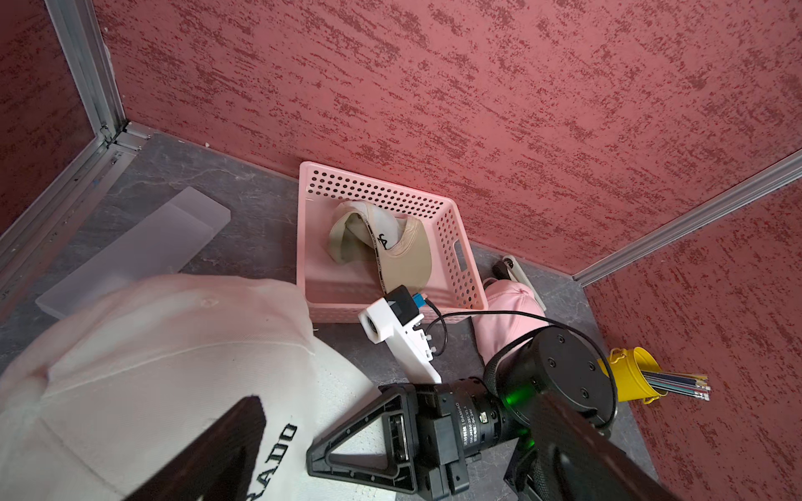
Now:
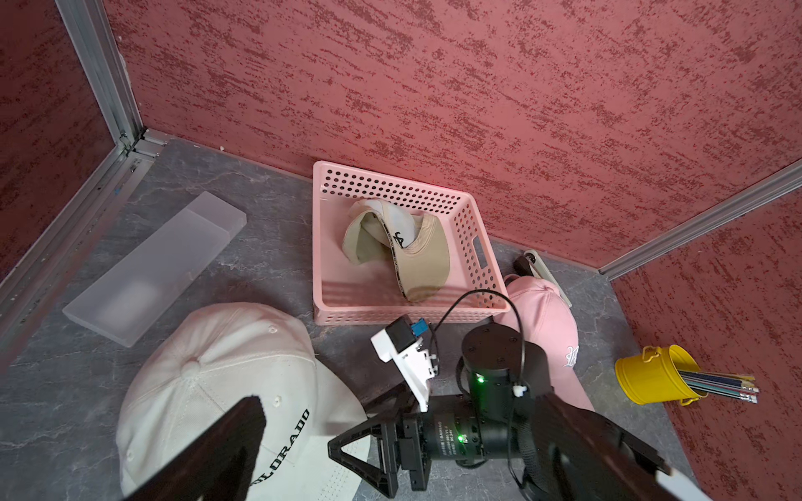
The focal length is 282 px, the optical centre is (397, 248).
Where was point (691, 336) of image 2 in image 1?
[654, 339]
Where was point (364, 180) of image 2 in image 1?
[349, 182]
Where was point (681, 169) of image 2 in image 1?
[645, 183]
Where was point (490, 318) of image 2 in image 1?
[469, 319]
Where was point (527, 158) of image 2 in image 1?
[506, 167]
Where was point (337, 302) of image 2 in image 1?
[320, 299]
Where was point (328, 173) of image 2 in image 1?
[315, 174]
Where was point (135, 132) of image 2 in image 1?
[116, 124]
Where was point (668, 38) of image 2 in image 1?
[632, 64]
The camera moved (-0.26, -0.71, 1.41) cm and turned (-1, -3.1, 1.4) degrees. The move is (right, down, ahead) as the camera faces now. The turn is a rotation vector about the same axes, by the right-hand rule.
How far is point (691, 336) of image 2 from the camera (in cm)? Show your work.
Match in image 1: (654, 339)
Lens distortion: small
Corrected for the turn = (654, 339) rotated by (1, 3.1, -1.4) degrees = (684, 332)
Parallax in x = 684 - 691 = -7 px, too small to triangulate
Depth ≈ 67.5 cm
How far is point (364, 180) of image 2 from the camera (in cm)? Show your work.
Match in image 1: (349, 182)
Lens distortion: small
Corrected for the turn = (349, 182) rotated by (1, 3.1, -1.4) degrees = (363, 178)
Parallax in y = 178 - 180 = -2 px, too small to triangulate
Depth ≈ 52.7 cm
